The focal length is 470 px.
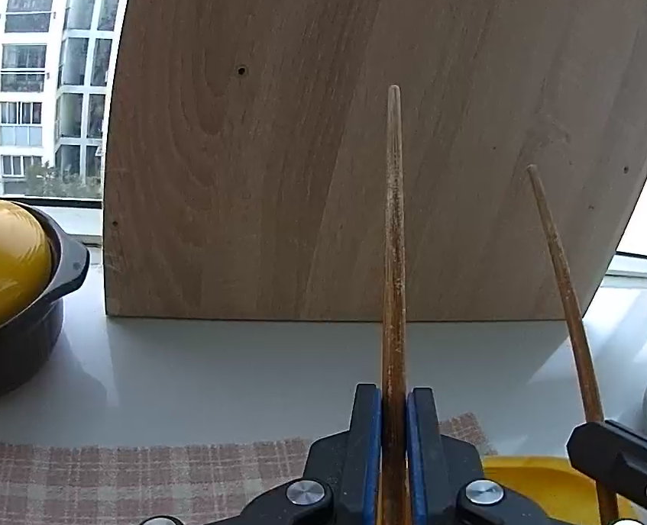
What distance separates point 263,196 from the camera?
35.8 centimetres

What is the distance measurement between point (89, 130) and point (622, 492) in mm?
496

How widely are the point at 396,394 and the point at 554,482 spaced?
106 mm

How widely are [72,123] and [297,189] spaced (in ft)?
0.832

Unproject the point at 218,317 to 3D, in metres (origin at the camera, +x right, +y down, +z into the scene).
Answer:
(-0.092, 0.047, 0.401)

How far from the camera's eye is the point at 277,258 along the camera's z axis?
38.9 cm

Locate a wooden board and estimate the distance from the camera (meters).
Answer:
[386,66], 0.330 meters

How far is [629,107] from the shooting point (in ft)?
1.318

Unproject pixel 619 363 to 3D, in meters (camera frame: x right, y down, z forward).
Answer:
(0.361, 0.124, 0.487)

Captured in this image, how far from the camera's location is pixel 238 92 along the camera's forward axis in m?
0.314

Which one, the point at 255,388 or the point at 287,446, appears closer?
the point at 287,446

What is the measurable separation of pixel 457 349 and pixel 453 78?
0.840ft

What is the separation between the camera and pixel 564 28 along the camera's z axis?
0.342 metres

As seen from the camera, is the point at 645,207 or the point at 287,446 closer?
the point at 287,446

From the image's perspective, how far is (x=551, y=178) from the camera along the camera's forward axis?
1.383 ft

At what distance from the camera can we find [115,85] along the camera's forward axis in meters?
0.289

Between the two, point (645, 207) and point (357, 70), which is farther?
point (645, 207)

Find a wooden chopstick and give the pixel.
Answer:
(392,272)

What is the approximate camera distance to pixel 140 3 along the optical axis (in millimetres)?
269
